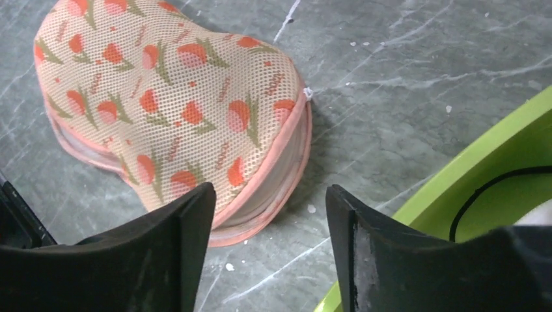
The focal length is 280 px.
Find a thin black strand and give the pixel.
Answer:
(479, 191)

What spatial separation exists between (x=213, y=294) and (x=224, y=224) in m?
0.095

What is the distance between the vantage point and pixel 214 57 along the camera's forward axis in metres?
0.226

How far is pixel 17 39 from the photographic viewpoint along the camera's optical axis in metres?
0.420

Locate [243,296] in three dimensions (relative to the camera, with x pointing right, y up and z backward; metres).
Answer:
(-0.033, -0.126, -0.250)

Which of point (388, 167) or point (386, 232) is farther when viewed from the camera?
point (388, 167)

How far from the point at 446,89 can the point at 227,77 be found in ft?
0.550

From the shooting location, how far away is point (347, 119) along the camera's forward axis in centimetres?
23.5

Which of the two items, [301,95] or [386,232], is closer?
[386,232]

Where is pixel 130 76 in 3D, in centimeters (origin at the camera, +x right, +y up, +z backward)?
(-14.0, 7.3, -26.1)

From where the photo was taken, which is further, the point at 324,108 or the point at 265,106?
the point at 324,108

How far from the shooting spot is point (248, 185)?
0.188 meters

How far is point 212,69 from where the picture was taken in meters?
0.227

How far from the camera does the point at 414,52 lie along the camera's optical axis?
0.730 feet

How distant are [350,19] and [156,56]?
173 mm

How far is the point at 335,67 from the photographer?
24.4cm

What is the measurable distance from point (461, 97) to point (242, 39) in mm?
172

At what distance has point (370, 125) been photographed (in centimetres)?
22.8
